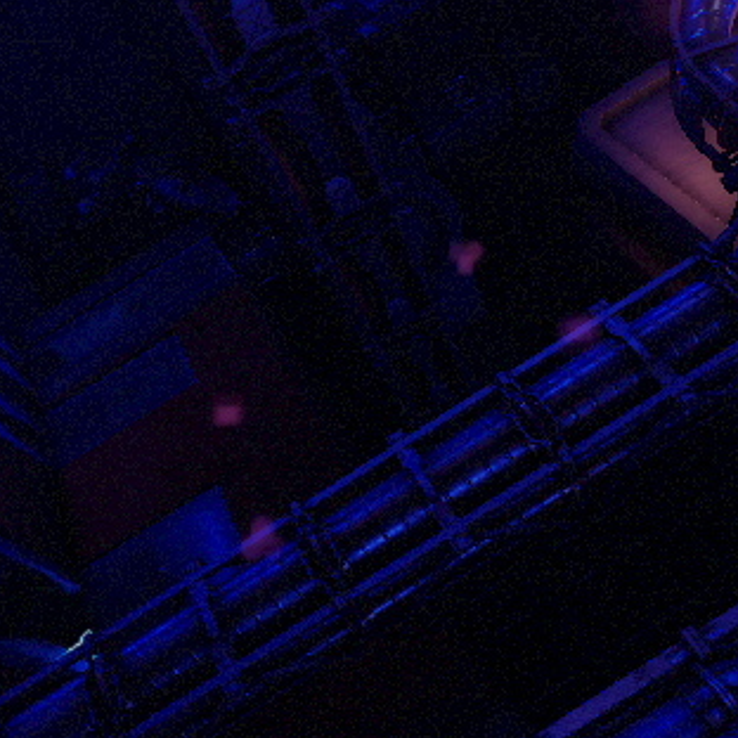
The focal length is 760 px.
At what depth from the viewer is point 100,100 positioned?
6238cm

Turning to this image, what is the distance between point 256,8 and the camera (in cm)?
1501

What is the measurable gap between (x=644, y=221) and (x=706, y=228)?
257 cm

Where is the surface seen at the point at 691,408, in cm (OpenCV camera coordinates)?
(647, 79, 1508)

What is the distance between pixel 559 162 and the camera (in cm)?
5803

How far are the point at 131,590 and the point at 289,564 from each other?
49.7ft

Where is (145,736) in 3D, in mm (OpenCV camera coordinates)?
(-4436, 7311, 14996)

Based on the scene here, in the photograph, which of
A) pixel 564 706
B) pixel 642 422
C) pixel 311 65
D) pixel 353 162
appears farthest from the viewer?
pixel 564 706

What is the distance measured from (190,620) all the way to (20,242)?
49.0 m

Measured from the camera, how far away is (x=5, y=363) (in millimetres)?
35002

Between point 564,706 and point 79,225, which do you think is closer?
point 564,706

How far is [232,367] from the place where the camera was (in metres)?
31.8

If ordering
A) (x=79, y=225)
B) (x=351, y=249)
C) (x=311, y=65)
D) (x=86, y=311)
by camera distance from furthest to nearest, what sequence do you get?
1. (x=79, y=225)
2. (x=86, y=311)
3. (x=351, y=249)
4. (x=311, y=65)

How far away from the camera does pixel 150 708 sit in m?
15.3

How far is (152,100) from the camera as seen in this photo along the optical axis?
6195cm

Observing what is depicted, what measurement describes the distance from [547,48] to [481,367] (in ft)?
92.0

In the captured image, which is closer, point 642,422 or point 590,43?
point 642,422

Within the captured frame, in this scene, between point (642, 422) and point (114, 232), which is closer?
point (642, 422)

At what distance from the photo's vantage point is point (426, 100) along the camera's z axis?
5762 centimetres

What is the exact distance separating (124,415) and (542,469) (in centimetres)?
2314

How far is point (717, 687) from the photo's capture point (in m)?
9.27

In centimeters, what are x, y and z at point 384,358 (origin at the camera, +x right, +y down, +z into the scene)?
(49, -33, 2410)

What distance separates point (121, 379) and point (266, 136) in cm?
1933
